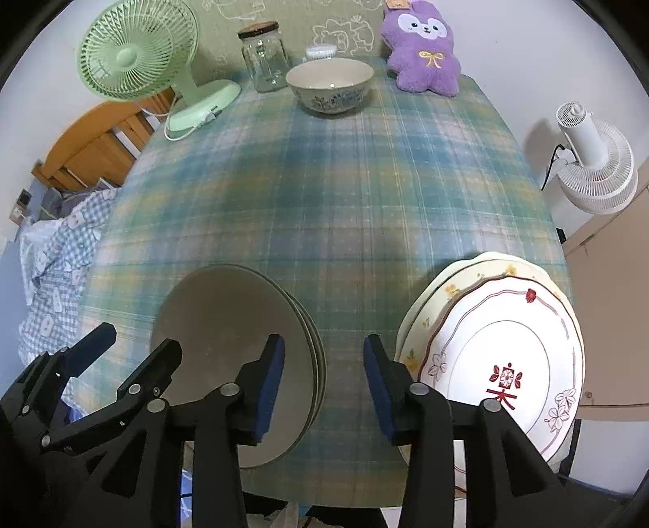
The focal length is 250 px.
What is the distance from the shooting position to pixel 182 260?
0.853 feet

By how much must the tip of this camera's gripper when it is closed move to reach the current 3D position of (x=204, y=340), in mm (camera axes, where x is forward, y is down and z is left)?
(10, 2, 74)

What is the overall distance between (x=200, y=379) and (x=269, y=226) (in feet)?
0.568

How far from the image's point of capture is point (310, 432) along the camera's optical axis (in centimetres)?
18.7

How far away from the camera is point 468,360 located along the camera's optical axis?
165 millimetres

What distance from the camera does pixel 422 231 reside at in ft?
0.777

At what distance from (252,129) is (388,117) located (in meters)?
0.206

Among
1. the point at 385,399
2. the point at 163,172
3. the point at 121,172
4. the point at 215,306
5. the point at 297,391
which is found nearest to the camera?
the point at 385,399

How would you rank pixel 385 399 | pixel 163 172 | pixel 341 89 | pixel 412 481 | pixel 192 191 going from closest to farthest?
pixel 412 481 < pixel 385 399 < pixel 341 89 < pixel 192 191 < pixel 163 172

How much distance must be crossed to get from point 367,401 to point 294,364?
0.345 feet

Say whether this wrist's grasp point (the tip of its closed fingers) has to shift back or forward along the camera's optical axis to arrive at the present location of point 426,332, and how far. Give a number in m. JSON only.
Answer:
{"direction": "forward", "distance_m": 0.036}

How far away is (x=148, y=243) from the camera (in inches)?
10.94

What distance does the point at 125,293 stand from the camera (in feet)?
0.844

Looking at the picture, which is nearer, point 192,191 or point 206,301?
point 206,301

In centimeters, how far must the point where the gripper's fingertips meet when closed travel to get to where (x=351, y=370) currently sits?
8.8

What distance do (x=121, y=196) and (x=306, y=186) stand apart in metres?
0.357

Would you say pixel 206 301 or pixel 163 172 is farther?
pixel 163 172

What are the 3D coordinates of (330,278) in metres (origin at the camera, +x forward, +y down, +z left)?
(0.232, 0.000, -0.007)

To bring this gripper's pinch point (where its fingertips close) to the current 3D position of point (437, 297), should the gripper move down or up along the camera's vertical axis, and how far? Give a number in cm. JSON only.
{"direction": "up", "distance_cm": 2.2}

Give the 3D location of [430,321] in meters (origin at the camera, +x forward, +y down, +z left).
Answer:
(0.167, 0.032, -0.078)

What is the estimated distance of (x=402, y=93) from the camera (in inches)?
12.88

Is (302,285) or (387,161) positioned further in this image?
(387,161)

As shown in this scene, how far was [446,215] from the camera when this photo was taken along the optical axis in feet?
0.787

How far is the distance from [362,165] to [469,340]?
0.222 meters

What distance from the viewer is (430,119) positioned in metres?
0.297

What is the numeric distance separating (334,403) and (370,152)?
283 mm

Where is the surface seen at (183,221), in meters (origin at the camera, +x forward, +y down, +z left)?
(0.280, -0.073, 0.180)
